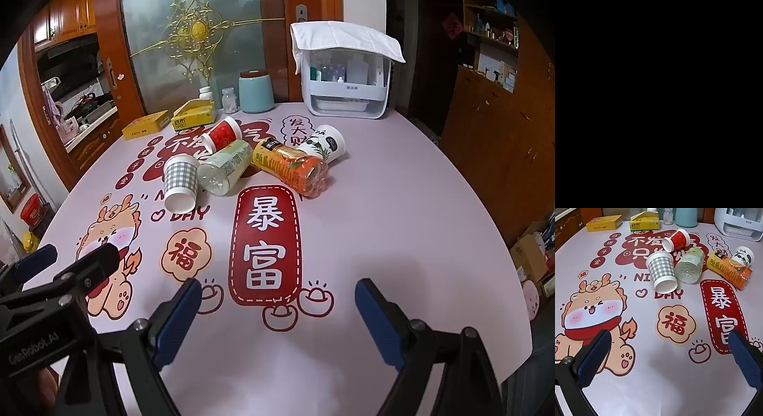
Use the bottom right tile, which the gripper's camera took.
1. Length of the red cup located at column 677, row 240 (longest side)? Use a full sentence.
The maximum extent of the red cup located at column 677, row 240 is roughly 98 millimetres.
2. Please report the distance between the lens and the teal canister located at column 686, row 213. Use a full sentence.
In this image, the depth of the teal canister located at column 686, row 213 is roughly 570 millimetres.
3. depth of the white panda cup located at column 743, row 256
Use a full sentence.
From where the picture was taken, the white panda cup located at column 743, row 256 is about 368 millimetres away.
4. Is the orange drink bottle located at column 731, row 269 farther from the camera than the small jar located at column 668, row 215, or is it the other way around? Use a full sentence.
Comparing how far the orange drink bottle located at column 731, row 269 and the small jar located at column 668, row 215 are from the camera, the farther is the small jar.
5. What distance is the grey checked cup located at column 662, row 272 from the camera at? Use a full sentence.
By my estimate, the grey checked cup located at column 662, row 272 is 304 millimetres from the camera.
